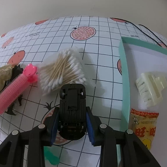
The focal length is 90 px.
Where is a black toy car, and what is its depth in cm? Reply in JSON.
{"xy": [72, 100], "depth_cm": 10.8}
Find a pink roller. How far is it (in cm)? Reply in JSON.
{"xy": [11, 92], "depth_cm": 12.3}
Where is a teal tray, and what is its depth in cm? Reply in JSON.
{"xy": [124, 85], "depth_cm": 11.9}
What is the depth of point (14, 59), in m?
0.215
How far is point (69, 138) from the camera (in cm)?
9.6
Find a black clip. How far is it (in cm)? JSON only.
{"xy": [16, 70], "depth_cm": 16.3}
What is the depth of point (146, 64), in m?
0.131
